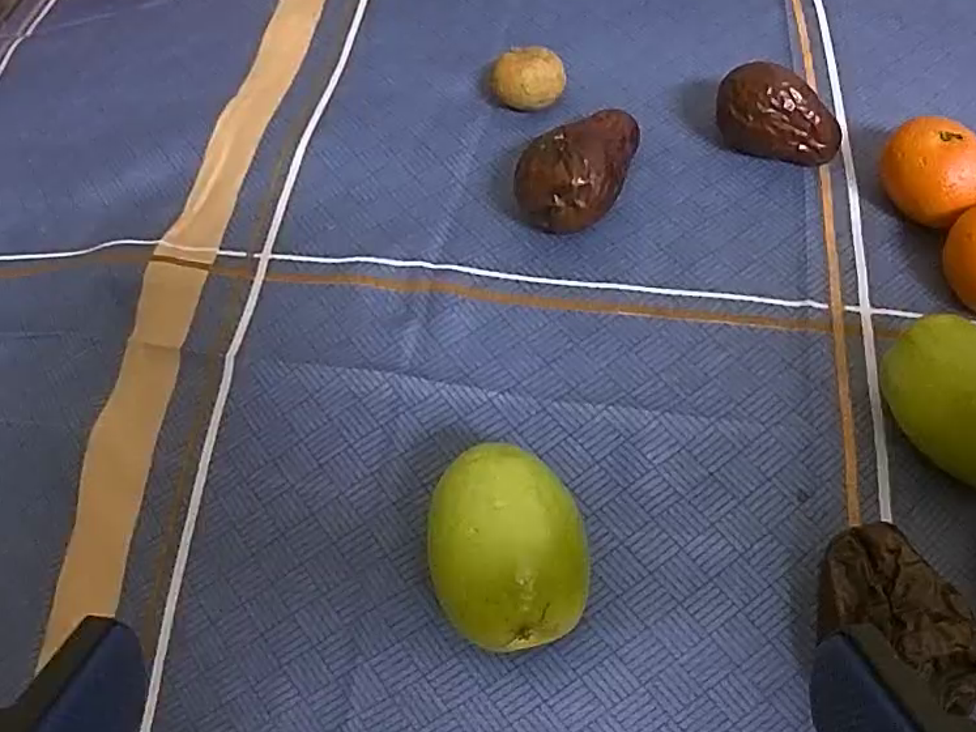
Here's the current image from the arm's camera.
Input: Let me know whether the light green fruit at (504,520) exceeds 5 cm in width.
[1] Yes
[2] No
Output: [2]
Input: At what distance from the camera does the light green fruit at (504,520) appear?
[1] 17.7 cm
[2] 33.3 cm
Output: [1]
